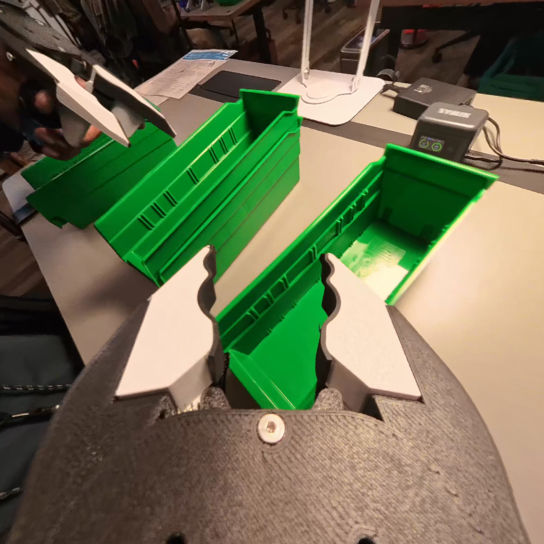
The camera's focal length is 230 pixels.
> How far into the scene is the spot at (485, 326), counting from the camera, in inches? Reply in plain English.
The spot at (485, 326) lies at roughly 9.4 inches from the camera.
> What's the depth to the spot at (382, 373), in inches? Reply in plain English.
The range from the camera to the spot at (382, 373) is 2.6 inches.
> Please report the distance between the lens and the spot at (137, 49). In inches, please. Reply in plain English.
The spot at (137, 49) lies at roughly 77.2 inches from the camera.
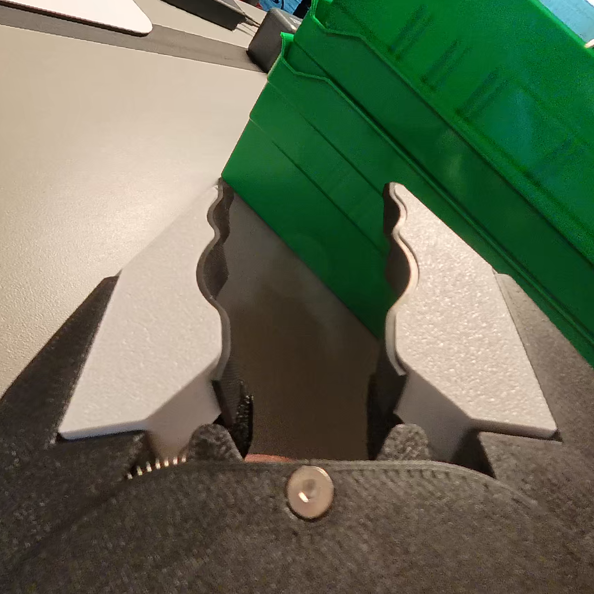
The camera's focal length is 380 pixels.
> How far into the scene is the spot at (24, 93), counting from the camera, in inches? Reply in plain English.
The spot at (24, 93) lies at roughly 7.6 inches from the camera.
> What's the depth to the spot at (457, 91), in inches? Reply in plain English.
The range from the camera to the spot at (457, 91) is 6.5 inches.
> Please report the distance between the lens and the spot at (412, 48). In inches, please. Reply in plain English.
The spot at (412, 48) lies at roughly 6.4 inches from the camera.
